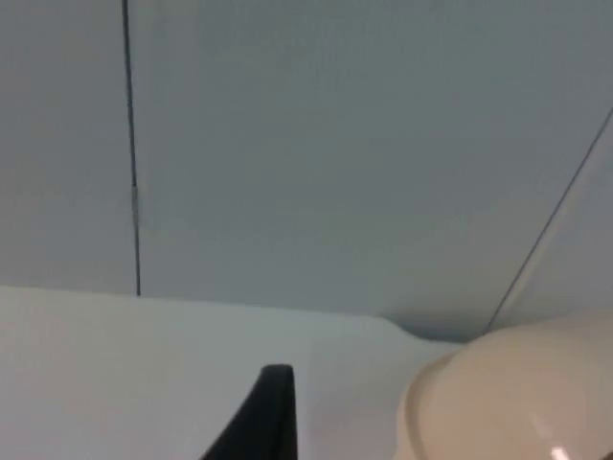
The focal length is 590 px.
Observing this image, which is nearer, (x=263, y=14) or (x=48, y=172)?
(x=263, y=14)

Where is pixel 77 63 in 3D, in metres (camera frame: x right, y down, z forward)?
(-0.176, -0.133, 0.447)

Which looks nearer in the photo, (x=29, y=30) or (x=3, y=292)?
(x=29, y=30)

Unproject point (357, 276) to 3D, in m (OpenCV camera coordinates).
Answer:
(0.051, 0.039, 0.630)

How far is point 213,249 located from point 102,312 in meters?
0.134

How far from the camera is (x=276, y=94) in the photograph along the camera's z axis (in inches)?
18.65

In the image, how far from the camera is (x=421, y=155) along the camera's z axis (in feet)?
1.717

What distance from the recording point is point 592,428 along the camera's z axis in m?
0.304

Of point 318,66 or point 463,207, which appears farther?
point 463,207

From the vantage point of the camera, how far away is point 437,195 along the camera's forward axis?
556mm

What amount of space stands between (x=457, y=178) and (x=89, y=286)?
388mm

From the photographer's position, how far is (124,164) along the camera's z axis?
1.687 ft

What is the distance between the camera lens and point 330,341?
0.631 metres

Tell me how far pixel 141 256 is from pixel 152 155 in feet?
0.416

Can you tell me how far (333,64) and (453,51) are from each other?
0.304 feet

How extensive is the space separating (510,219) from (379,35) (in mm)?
242

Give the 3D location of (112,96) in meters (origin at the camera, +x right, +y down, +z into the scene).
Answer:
(-0.156, -0.114, 0.467)

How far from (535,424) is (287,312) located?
1.169ft

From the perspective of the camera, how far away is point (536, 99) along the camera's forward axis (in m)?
0.490

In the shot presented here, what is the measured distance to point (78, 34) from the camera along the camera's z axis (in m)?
0.431

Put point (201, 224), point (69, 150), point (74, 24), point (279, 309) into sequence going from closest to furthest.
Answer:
point (74, 24)
point (69, 150)
point (201, 224)
point (279, 309)

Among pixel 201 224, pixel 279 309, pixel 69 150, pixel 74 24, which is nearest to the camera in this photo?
pixel 74 24

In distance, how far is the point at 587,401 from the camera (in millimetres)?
316
